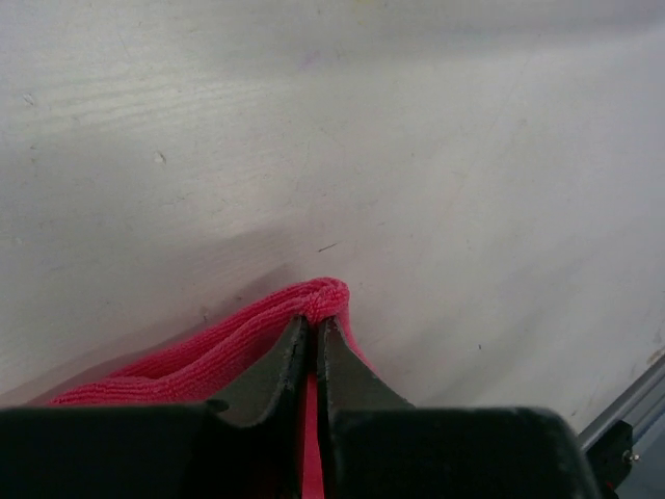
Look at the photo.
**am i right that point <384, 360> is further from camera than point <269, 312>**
yes

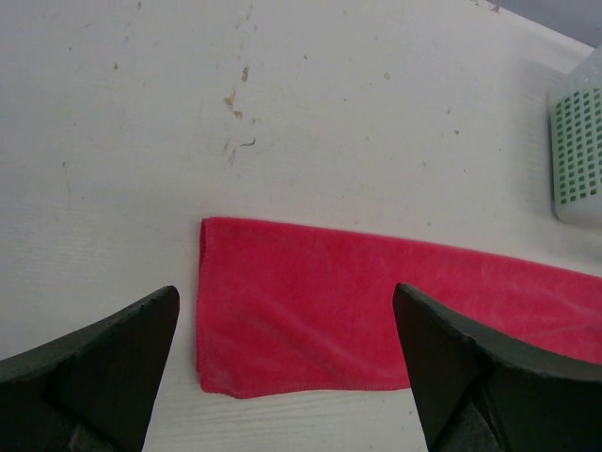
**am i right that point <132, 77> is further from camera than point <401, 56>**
no

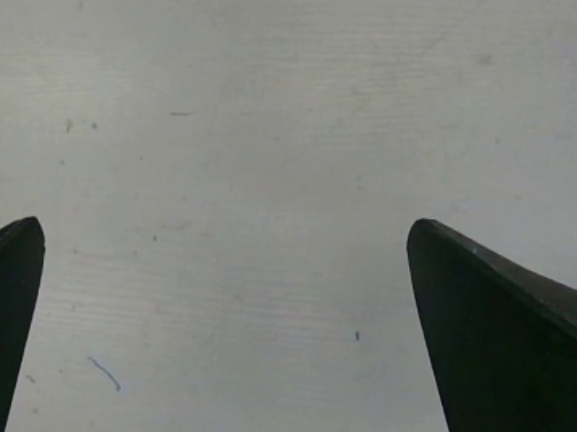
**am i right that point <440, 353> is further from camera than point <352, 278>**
no

